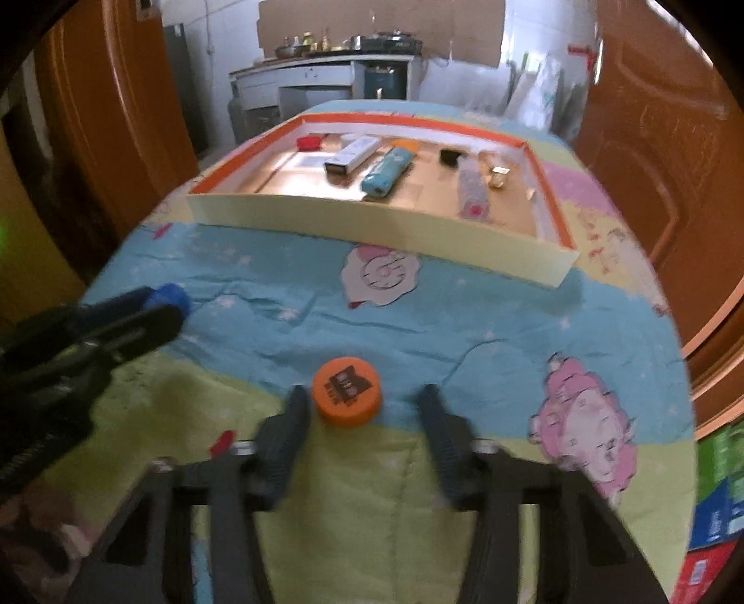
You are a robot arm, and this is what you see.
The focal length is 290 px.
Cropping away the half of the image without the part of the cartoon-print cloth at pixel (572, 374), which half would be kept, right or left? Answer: right
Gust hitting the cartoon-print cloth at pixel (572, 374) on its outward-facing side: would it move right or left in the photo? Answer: left
